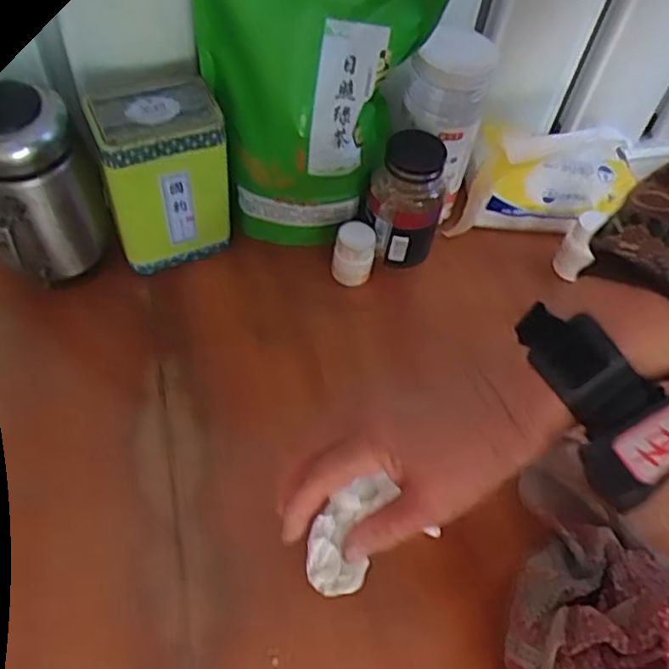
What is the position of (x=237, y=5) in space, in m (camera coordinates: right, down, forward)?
(-0.068, -0.229, 0.456)

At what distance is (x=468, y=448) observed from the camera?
324 millimetres

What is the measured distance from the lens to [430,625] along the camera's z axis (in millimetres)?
415

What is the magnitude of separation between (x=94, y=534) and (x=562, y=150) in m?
0.477

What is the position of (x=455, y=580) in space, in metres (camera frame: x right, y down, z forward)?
(0.080, 0.162, 0.433)

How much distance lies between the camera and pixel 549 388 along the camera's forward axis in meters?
0.325

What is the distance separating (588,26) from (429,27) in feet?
0.624

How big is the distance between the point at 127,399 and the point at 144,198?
0.504 ft

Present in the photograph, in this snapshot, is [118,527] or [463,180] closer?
[118,527]

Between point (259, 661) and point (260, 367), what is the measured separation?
21.2 cm

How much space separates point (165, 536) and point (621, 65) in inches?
22.13

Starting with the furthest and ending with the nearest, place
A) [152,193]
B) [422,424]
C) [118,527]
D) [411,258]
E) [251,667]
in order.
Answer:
1. [411,258]
2. [152,193]
3. [118,527]
4. [251,667]
5. [422,424]

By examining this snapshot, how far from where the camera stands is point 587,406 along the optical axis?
1.062 ft

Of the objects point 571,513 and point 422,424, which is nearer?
point 422,424

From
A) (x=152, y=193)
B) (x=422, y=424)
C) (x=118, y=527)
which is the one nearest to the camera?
(x=422, y=424)

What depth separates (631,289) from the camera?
1.043 ft

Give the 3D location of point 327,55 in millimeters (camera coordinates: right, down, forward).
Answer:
(-5, -197, 463)

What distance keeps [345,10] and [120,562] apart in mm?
398

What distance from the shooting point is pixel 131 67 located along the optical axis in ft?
1.659

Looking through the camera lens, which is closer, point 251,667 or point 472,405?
point 472,405

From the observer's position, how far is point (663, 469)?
30.2 centimetres

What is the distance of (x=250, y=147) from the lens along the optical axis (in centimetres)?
51.8

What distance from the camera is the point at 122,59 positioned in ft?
1.628
